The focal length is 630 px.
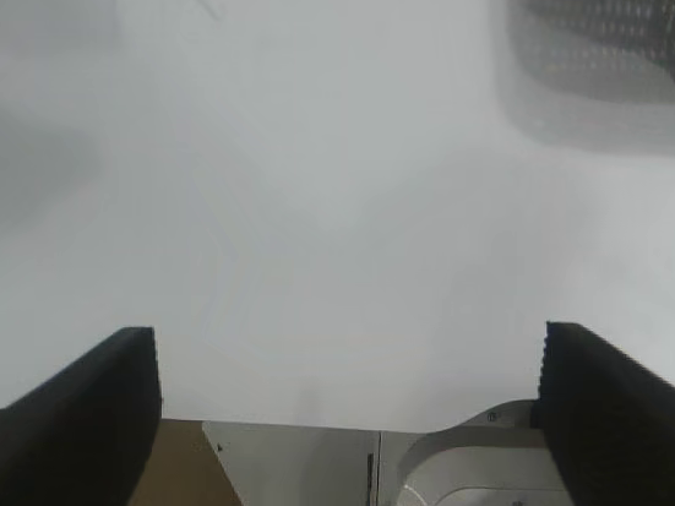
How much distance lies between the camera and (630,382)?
0.318 feet

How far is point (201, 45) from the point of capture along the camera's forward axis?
12.66 inches

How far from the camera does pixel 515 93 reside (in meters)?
0.328

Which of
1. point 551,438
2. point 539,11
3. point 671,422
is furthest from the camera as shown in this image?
point 539,11

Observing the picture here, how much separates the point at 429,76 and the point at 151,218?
163mm

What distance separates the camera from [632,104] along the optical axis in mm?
329

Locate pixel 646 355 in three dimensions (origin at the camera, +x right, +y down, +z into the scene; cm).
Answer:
(17.1, 5.7, 35.1)

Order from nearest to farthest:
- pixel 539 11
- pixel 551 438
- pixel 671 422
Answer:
pixel 671 422 < pixel 551 438 < pixel 539 11

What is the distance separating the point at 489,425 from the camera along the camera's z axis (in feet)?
1.172

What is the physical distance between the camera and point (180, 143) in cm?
32.9

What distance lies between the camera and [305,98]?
0.327m

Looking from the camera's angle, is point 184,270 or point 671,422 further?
point 184,270

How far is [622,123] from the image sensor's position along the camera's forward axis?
33.0 cm

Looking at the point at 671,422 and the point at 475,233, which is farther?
the point at 475,233

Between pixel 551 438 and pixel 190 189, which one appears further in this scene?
pixel 190 189

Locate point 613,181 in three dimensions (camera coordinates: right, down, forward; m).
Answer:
(0.148, -0.038, 0.335)

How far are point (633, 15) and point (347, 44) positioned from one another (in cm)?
15.0

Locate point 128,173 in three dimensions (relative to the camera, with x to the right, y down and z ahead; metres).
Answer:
(-0.108, -0.041, 0.330)

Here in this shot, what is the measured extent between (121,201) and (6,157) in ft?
0.198

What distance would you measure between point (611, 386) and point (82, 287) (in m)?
0.300

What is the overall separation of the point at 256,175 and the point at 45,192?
108 mm

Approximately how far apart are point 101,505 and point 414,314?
0.846ft

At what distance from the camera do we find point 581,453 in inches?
4.32
